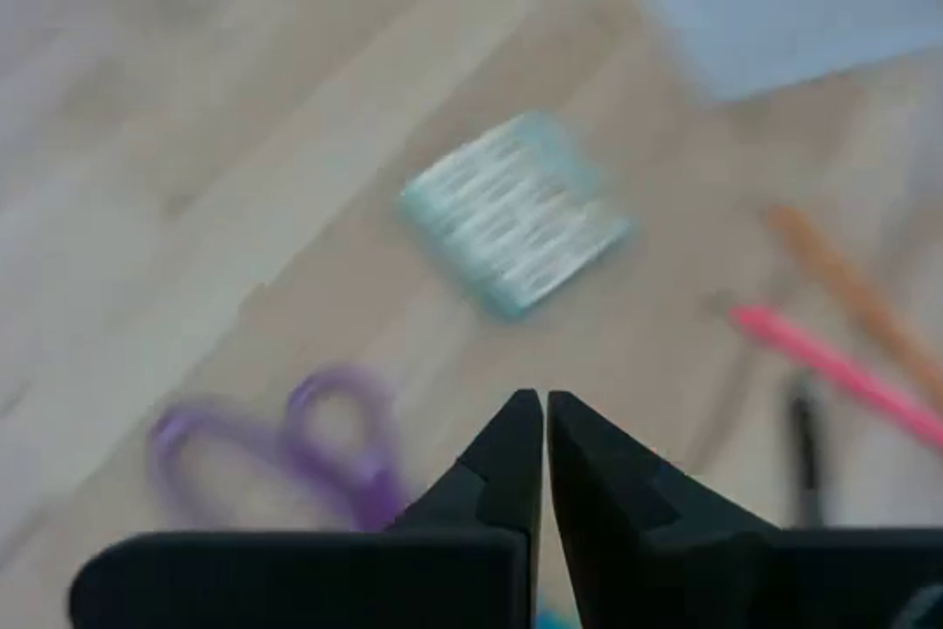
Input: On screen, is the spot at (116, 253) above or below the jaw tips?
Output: above
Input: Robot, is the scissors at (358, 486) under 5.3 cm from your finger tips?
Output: no
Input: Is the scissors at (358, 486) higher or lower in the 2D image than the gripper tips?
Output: lower
